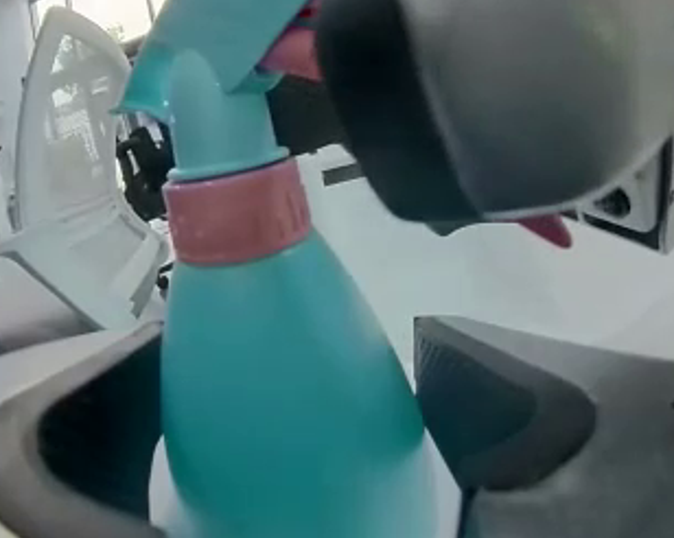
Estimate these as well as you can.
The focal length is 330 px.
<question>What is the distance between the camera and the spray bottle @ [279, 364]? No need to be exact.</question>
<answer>8 cm</answer>
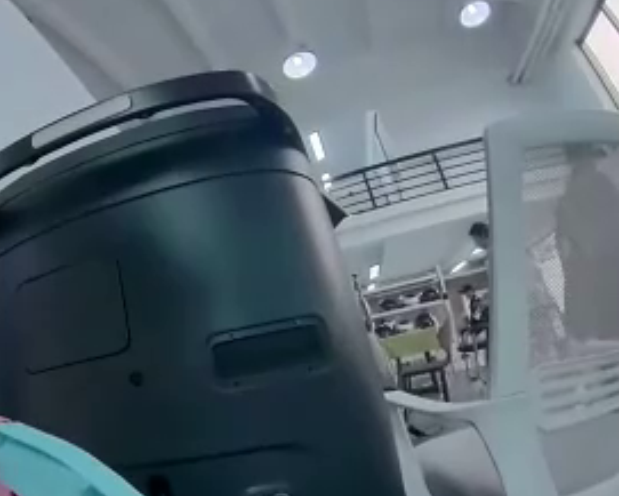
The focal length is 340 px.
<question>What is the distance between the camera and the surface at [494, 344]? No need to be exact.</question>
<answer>43 cm</answer>
